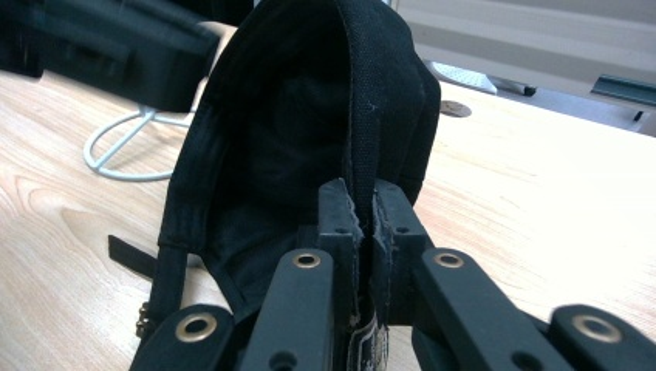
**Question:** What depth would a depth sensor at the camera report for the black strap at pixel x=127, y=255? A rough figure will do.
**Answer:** 9 in.

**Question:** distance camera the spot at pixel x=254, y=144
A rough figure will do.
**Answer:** 9 in.

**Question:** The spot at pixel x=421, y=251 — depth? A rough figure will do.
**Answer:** 3 in.

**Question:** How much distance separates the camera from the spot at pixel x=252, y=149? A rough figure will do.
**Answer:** 9 in.

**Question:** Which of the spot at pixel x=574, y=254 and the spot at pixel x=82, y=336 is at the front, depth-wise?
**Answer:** The spot at pixel x=82, y=336.

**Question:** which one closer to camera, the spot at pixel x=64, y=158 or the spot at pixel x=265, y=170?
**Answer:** The spot at pixel x=265, y=170.

